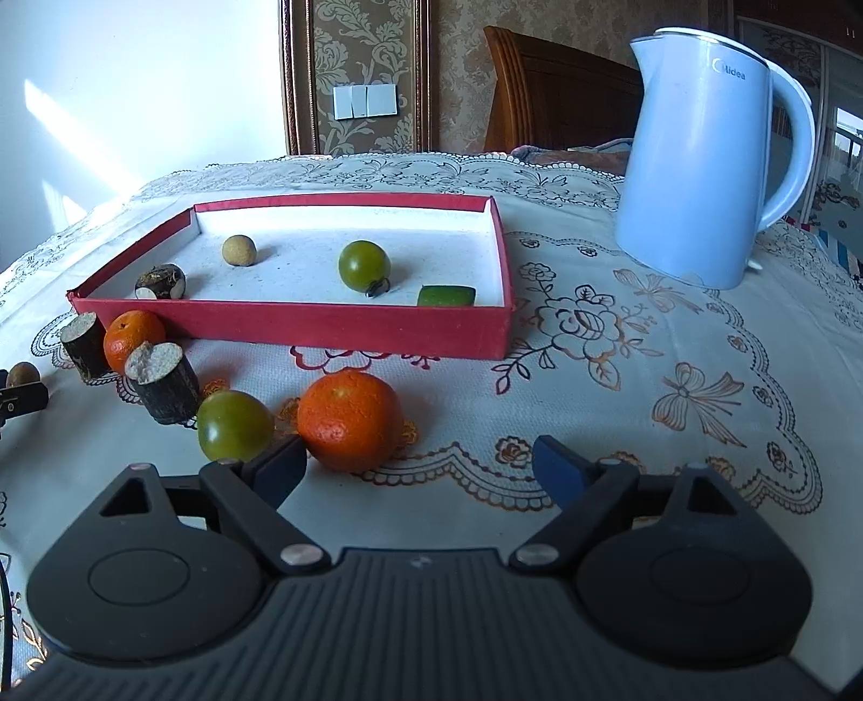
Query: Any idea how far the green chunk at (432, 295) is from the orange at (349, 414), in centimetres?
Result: 8.7 cm
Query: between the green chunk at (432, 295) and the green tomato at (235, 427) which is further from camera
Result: The green chunk
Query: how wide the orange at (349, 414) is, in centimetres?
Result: 4.3 cm
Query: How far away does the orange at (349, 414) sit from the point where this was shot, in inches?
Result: 5.8 in
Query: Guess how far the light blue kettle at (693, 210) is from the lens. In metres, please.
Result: 0.272 m
